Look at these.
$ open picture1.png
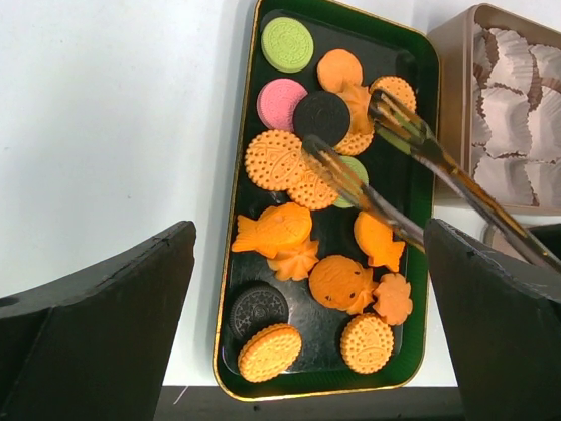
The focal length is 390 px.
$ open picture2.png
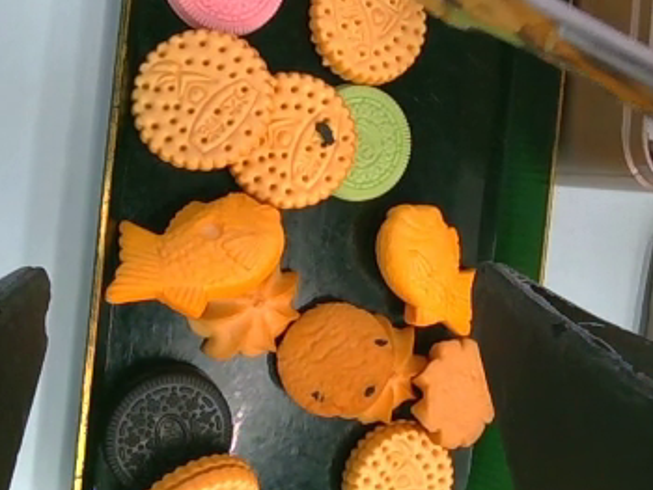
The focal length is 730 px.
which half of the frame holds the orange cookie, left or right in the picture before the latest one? right
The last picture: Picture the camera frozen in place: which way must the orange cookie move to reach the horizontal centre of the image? right
